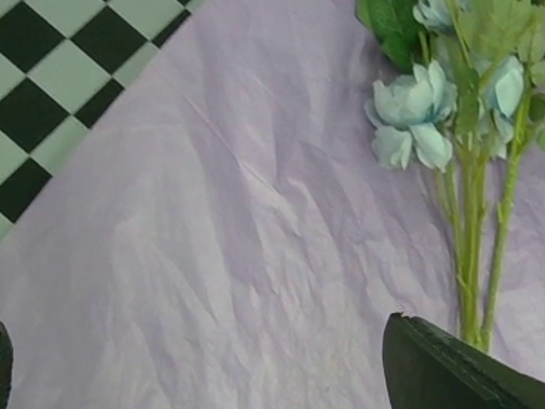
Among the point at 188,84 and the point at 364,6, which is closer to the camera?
the point at 188,84

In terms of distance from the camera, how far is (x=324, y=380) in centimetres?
38.5

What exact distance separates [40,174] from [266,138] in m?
0.137

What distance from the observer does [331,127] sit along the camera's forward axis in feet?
1.419

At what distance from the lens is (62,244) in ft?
1.102

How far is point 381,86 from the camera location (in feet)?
1.409

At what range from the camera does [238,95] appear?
38.9 cm

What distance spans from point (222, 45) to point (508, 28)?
18.1cm

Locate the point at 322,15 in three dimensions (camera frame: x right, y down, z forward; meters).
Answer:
(0.032, -0.125, 0.440)

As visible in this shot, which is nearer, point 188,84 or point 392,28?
point 188,84

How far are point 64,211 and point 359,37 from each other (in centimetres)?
24.1

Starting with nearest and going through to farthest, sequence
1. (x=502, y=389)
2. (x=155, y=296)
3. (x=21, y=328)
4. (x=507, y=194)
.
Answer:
1. (x=502, y=389)
2. (x=21, y=328)
3. (x=155, y=296)
4. (x=507, y=194)

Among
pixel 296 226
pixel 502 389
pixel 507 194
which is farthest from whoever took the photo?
pixel 507 194

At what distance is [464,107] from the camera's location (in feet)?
1.406

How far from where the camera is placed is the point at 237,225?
14.81 inches

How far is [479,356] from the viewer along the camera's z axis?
0.119 meters

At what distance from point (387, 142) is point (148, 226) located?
0.172m

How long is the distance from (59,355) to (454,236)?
10.51 inches

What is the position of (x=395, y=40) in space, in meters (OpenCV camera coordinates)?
(0.082, -0.111, 0.456)

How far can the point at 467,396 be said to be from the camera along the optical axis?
0.346 ft

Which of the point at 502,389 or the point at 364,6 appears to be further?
the point at 364,6

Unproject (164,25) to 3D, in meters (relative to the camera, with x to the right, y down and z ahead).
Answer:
(-0.069, -0.113, 0.409)

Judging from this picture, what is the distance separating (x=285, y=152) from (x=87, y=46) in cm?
13.7
